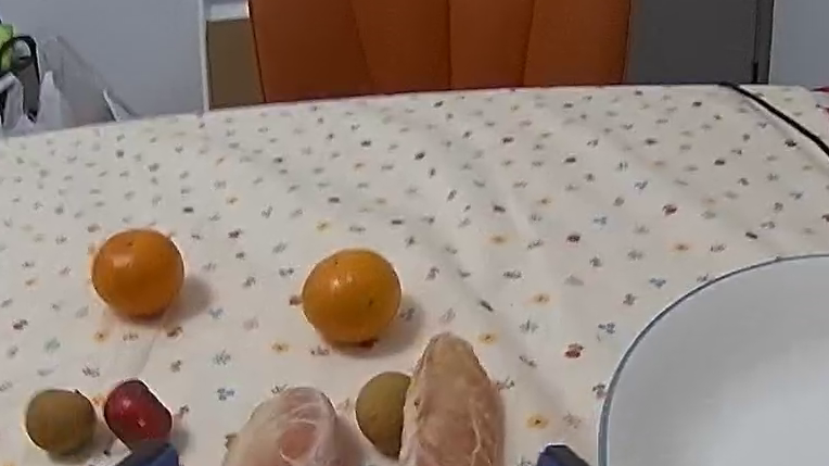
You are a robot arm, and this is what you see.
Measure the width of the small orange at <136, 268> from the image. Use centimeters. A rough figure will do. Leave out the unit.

4

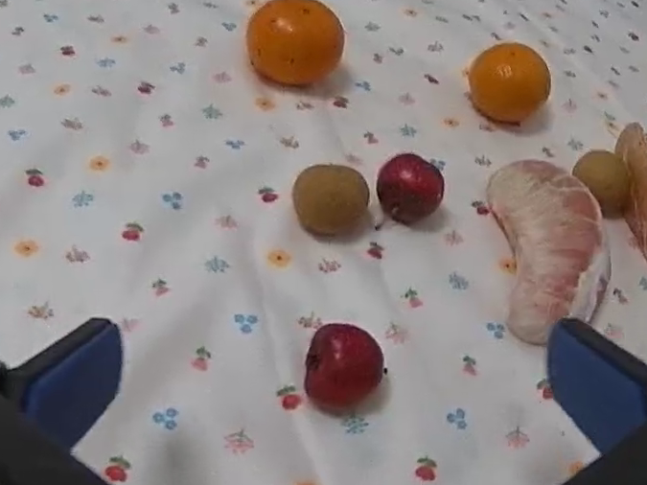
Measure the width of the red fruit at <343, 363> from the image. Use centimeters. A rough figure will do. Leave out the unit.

2

